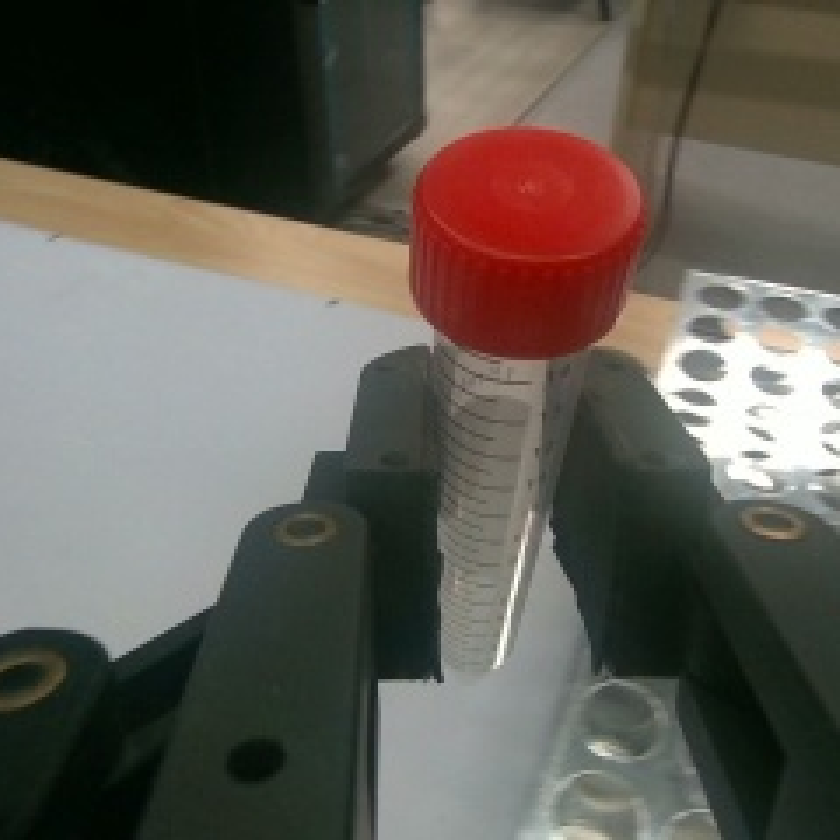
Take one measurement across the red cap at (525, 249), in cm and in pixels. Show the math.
True size ≈ 2.2 cm
Endpoints: (519, 358), (533, 128)
Size in pixels = sqrt((533 - 519)^2 + (358 - 128)^2) = 230 px
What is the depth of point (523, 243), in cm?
6.1
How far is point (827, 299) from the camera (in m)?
0.301
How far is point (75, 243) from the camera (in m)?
0.475
